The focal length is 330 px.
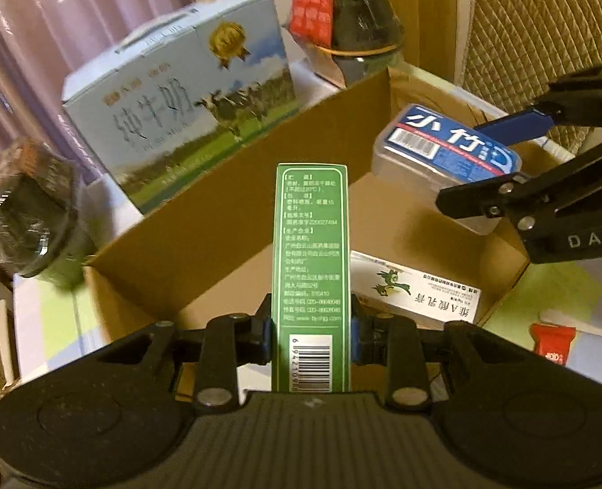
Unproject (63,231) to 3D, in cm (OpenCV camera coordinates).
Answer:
(-28.1, -1.0, 31.9)

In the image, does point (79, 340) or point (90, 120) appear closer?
point (90, 120)

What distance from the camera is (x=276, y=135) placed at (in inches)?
10.35

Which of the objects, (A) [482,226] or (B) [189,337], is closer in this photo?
(B) [189,337]

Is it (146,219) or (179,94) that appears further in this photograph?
(179,94)

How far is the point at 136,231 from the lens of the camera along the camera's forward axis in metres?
0.23

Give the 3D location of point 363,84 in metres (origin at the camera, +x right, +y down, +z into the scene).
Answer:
(0.059, -0.150, 0.283)

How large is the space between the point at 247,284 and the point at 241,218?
7.4 cm

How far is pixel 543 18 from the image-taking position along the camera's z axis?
46.4 centimetres

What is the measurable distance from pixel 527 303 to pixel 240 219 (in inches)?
11.19

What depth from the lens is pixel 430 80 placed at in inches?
18.43

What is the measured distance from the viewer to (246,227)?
1.001 feet

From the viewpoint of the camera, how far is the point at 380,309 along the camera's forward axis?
275mm

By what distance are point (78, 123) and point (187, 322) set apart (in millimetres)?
241

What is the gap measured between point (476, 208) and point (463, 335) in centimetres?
8.3

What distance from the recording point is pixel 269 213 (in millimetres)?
315

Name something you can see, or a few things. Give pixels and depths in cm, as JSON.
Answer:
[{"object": "medicine box", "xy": [311, 267], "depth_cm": 12.4}, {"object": "open cardboard box", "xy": [230, 222], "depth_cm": 28.7}, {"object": "white carton", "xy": [413, 294], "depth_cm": 26.8}, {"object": "table", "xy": [51, 307], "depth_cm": 37.3}]

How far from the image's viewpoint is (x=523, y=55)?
1.897ft
